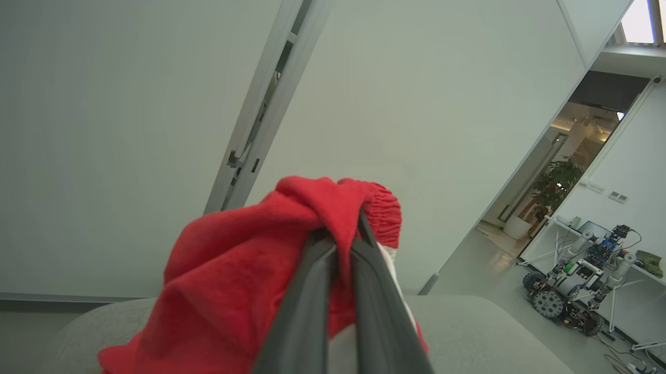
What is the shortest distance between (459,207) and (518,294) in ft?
6.082

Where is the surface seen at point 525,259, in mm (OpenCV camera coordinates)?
(2496, 955, 3225)

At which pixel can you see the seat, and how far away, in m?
(469,322), 0.618 m

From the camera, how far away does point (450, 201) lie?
953 mm

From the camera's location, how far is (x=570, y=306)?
1.915 meters

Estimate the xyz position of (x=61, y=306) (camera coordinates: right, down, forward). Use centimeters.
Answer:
(-62.6, 27.8, 55.0)

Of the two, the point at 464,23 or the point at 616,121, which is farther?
the point at 616,121

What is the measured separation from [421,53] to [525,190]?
13.896 feet

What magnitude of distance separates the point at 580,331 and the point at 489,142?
88.42 inches

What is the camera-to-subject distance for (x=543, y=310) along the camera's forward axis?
1.948 meters

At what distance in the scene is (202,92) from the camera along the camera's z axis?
46.1cm

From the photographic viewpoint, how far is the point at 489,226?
400.1 cm

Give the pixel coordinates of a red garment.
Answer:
(234, 269)

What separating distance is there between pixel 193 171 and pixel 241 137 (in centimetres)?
12.0

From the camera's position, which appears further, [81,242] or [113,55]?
[81,242]

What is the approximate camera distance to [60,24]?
337 mm

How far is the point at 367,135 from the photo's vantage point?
0.656 m

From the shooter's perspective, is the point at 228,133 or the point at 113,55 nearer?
the point at 113,55

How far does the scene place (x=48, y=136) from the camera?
0.392 m
